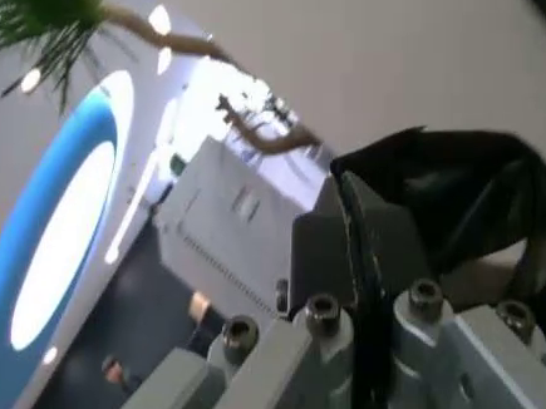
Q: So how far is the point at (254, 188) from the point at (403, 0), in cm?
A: 98.5 cm.
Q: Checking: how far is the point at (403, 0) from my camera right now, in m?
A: 0.517 m.
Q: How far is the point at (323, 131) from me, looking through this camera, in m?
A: 0.783 m.
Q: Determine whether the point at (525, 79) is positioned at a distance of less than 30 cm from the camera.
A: No.
